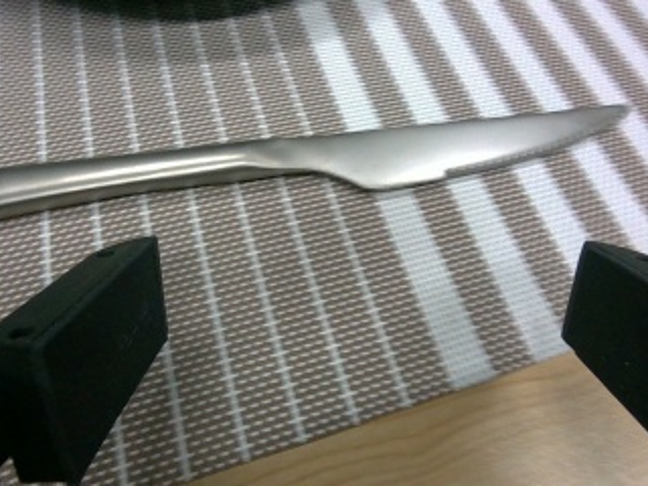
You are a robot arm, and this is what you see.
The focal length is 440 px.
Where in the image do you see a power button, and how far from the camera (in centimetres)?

Not in frame

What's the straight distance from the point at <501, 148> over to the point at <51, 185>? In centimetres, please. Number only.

13.1

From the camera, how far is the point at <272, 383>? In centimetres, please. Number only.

10.5

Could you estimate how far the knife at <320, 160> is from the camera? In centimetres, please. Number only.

12.9

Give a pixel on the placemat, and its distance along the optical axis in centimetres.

<300, 335>, 11.1 cm

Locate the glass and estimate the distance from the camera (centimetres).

Not in frame

